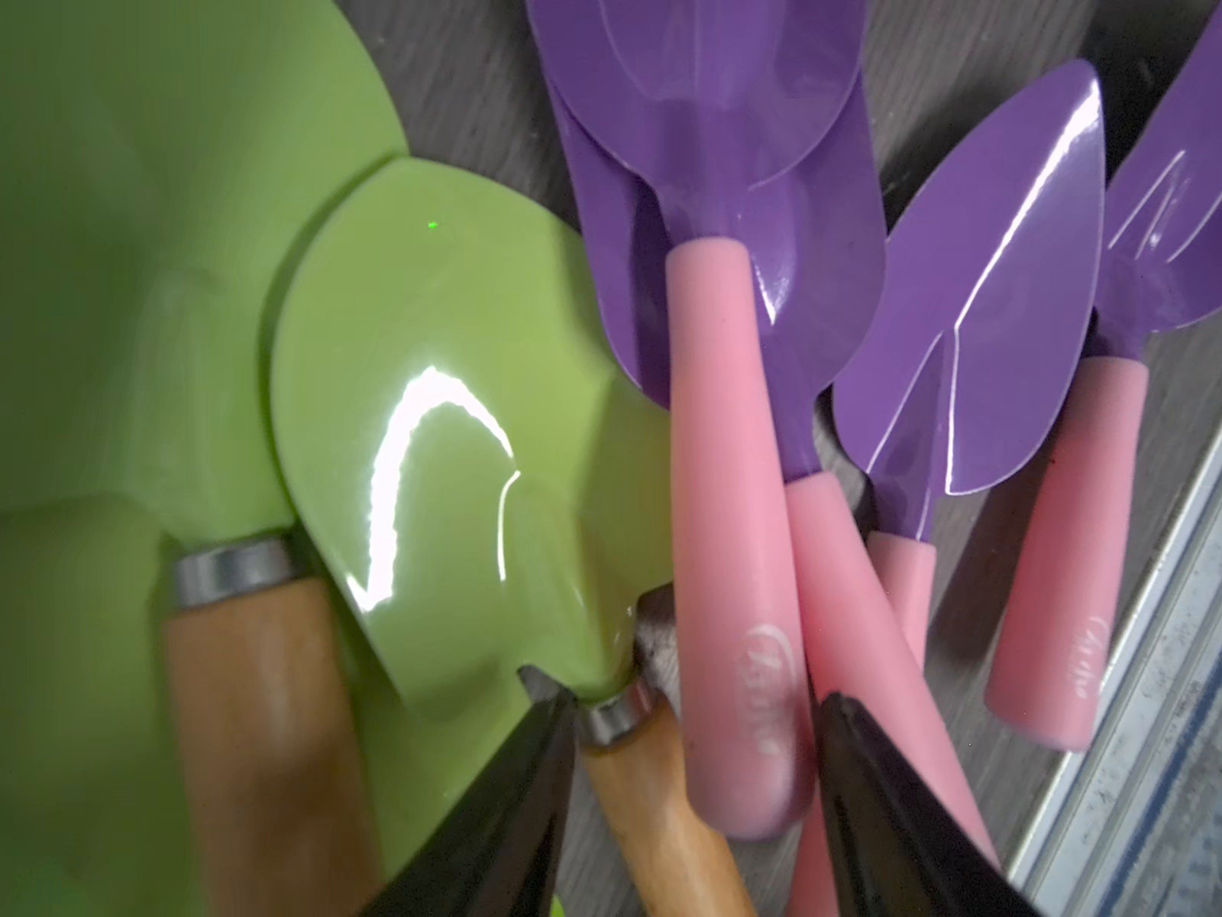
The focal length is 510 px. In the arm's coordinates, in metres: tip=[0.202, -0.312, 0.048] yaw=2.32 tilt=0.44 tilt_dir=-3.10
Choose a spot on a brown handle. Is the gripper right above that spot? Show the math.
Brown handle: at (654, 795)
Where the gripper would land: (685, 731)
Offset right in the picture ≈ -0.004 m
Offset up in the picture ≈ -0.020 m
Picture right, in the arm's axes = (cos(yaw), sin(yaw)) = (cos(2.32), sin(2.32)) = (-0.681, 0.732)
Picture up, in the arm's axes = (-sin(yaw), cos(yaw)) = (-0.732, -0.681)
Move = offset right * picture right + offset up * picture up = -0.004 * (-0.681, 0.732) + (-0.020) * (-0.732, -0.681) = (0.017, 0.011) m
New position = tip + move = (0.202, -0.312) + (0.017, 0.011) = (0.219, -0.301) m
Length of the move = sqrt(0.017^2 + 0.011^2) = 0.02025 m
Lined up (within 0.02 m)? 0.02025 >= 0.02, so no
